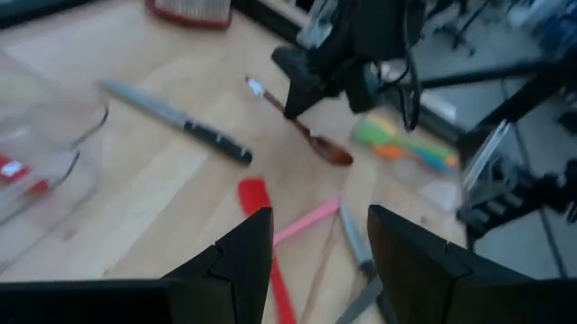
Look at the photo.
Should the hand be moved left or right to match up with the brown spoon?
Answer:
right
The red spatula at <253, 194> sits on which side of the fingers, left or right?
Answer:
left
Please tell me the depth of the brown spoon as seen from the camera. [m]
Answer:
0.468
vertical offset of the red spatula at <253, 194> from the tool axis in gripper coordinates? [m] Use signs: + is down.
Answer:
0.105
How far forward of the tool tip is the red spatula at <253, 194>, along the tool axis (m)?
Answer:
0.236
